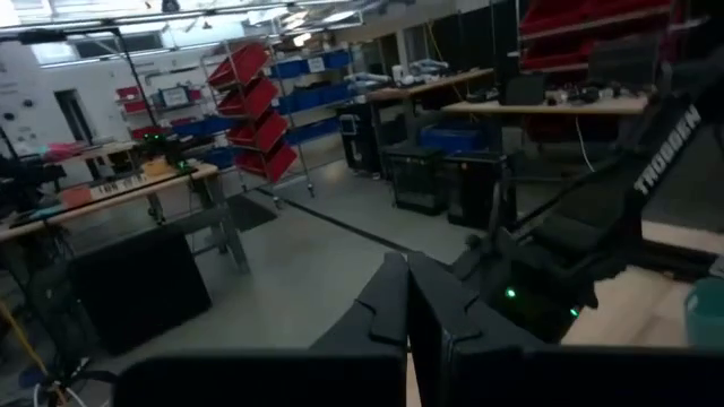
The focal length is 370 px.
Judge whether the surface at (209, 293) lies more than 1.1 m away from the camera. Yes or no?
yes
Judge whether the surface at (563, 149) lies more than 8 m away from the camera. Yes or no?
no
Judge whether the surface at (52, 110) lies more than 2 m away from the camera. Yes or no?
yes
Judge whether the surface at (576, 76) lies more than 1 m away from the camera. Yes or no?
yes
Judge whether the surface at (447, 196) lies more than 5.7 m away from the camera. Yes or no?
no
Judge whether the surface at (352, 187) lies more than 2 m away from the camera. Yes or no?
yes
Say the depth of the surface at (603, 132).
2.67 m
